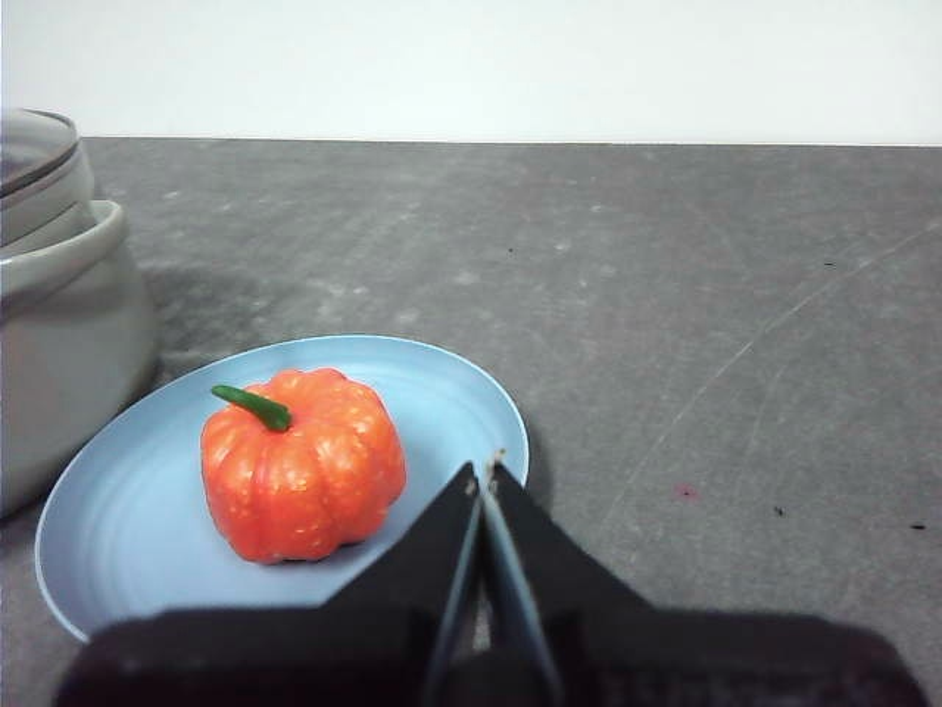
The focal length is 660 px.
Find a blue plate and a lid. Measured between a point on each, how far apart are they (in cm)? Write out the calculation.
Blue plate: at (128, 544), depth ≈ 28.0 cm
Lid: at (40, 140), depth ≈ 35.1 cm
Gap in the image plane ≈ 21.0 cm
Depth gap = 35.1 - 28.0 = 7.1 cm
Total distance = √(gap in the image plane² + depth gap²) = √(21.0² + 7.1²) = 22.2 cm
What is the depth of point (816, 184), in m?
0.584
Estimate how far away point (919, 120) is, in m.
0.649
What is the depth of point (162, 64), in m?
0.815
